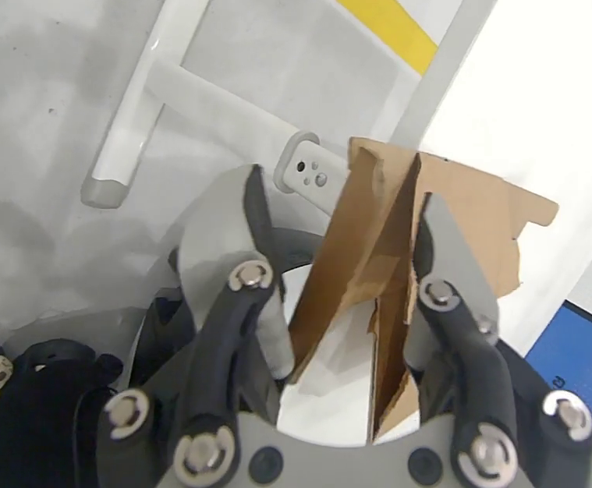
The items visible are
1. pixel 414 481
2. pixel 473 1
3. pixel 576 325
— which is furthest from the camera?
pixel 576 325

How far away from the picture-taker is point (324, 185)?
12.99 inches

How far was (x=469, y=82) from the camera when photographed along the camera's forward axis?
0.145 m

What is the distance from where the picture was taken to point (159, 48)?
0.591 meters

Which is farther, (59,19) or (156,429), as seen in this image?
(59,19)

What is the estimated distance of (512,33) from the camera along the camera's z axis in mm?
144

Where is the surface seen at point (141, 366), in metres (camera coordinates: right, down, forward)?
(-0.301, 0.240, 0.802)

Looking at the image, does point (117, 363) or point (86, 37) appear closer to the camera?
point (86, 37)

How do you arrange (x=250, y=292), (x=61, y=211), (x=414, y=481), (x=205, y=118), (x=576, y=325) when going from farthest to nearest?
(x=576, y=325) → (x=61, y=211) → (x=205, y=118) → (x=250, y=292) → (x=414, y=481)

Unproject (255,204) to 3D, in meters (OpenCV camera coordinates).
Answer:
(-0.012, -0.012, 0.118)

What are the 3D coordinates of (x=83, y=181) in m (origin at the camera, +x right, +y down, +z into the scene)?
(-0.357, -0.106, 0.664)

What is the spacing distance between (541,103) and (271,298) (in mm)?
208

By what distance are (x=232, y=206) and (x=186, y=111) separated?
457mm

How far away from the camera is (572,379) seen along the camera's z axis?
281.1 centimetres

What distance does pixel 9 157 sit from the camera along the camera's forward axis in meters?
0.588

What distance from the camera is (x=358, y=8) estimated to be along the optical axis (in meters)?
0.784

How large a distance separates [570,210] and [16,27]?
0.764 metres

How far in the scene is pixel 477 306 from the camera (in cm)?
8.8

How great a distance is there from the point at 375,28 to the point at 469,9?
827mm

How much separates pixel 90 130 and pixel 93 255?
0.767 ft

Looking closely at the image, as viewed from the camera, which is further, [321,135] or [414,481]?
[321,135]

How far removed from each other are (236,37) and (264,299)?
709 mm

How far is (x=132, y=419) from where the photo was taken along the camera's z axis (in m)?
0.076
